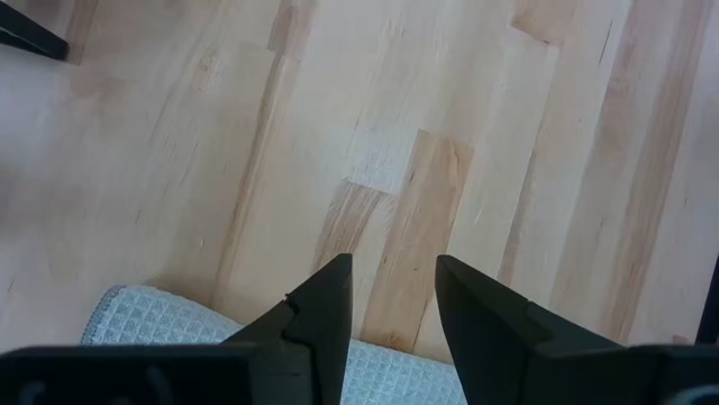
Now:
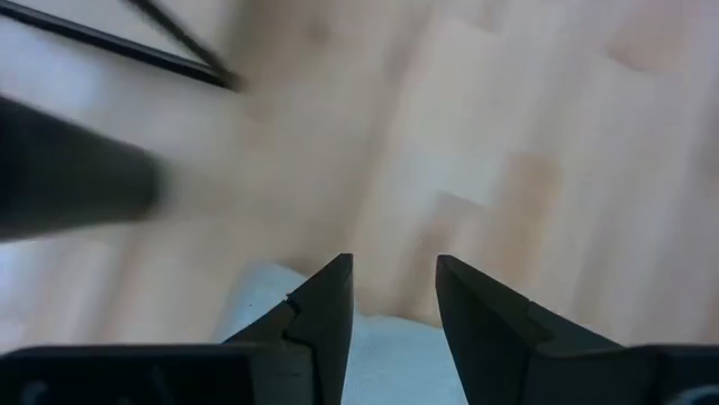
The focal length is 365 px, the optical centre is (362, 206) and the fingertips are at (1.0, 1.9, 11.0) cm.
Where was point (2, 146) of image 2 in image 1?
out of view
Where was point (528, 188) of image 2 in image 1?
[440, 174]
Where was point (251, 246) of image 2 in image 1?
[102, 265]
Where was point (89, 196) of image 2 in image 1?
out of view
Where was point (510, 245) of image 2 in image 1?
[425, 240]
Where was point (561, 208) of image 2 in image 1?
[474, 195]
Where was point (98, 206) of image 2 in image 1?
out of view
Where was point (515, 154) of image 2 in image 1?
[424, 137]
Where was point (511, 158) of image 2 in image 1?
[421, 140]
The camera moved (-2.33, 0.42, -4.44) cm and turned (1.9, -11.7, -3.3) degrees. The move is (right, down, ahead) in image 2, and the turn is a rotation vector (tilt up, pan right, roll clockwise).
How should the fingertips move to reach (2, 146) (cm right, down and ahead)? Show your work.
Same point in image 1: out of view, so can't triangulate
Estimated depth ~ 14.8 cm
Right of the camera ~ -14.8 cm
Down from the camera ~ -2.5 cm
From the fingertips = (right, down, depth) - fingertips = (-14.8, -2.5, 14.8) - (1.0, 1.9, 11.0) = (-15.8, -4.4, 3.8) cm
Between the fingers? no
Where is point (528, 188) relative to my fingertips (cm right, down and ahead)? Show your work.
Same point in image 1: (440, 174)
Lens distortion: small
Without the rotation = (440, 174) rotated by (-1.9, 11.7, 3.3) degrees = (524, 192)
Shift in x = 524 - 528 = -4 px, too small to triangulate
Estimated depth ~ 28.6 cm
Right of the camera = (x - centre x) * depth / focal length = (528 - 362) * 28.6 / 365 = 13.0 cm
Down from the camera = (y - centre y) * depth / focal length = (188 - 206) * 28.6 / 365 = -1.4 cm
From the fingertips = (right, down, depth) - fingertips = (13.0, -1.4, 28.6) - (1.0, 1.9, 11.0) = (12.0, -3.3, 17.6) cm
Between the fingers? no
